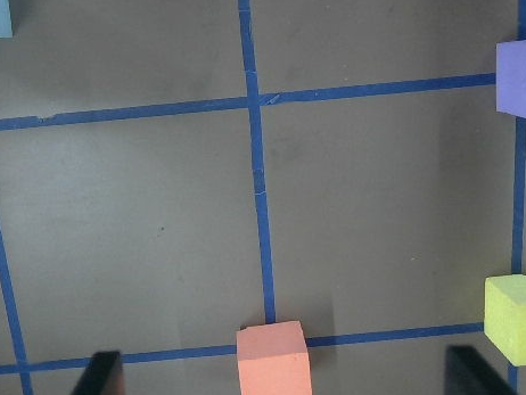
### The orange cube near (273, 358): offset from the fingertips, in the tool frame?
right by 15 millimeters, then down by 134 millimeters, then forward by 276 millimeters

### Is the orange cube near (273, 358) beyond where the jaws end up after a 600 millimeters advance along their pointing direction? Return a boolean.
false

